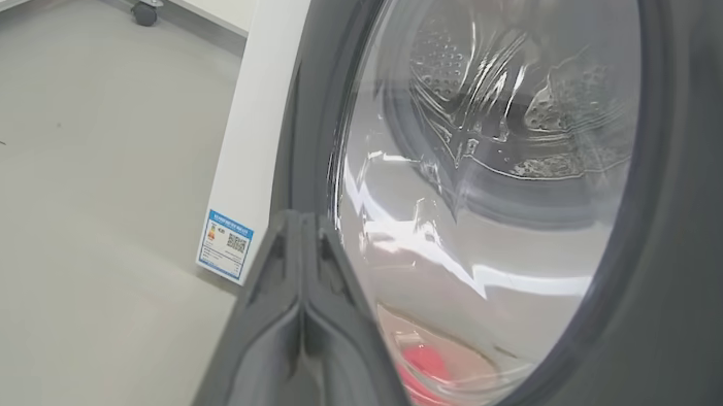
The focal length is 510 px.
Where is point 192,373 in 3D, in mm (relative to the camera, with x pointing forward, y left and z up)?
(562, 190, -193)

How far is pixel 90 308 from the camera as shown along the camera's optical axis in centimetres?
55.3

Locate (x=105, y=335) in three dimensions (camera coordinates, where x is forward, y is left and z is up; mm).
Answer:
(541, 283, -148)

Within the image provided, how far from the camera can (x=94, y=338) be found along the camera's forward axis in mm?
533

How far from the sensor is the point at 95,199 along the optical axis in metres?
0.65

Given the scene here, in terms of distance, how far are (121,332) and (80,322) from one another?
0.148 ft

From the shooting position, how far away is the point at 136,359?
1.777 feet

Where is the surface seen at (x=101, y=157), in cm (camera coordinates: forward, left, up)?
(70.1, 37.8, 6.6)

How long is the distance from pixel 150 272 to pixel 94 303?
0.08m

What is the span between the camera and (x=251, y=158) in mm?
559

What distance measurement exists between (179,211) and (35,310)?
23.5 cm

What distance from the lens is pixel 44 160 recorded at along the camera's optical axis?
2.138 ft

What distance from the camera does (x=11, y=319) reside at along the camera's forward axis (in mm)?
502

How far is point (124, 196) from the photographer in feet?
2.22

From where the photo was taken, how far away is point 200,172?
783 mm
